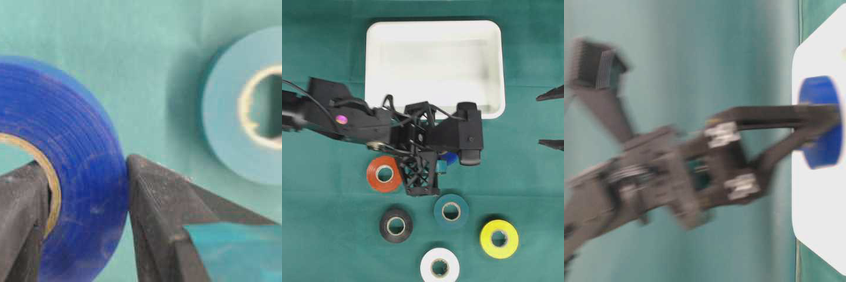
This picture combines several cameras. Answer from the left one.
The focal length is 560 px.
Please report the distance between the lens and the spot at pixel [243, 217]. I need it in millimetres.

It's about 109 millimeters away.

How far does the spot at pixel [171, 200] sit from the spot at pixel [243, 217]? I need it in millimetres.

It comes to 14 millimeters.

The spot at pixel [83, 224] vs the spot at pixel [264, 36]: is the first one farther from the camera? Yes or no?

no

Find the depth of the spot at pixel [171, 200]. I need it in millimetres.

Approximately 108 millimeters.

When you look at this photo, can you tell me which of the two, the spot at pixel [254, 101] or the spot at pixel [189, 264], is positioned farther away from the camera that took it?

The spot at pixel [254, 101] sits farther back.

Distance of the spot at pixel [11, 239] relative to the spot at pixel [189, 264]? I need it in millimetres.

roughly 31 millimeters

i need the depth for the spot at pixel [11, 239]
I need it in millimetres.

About 92 millimeters.

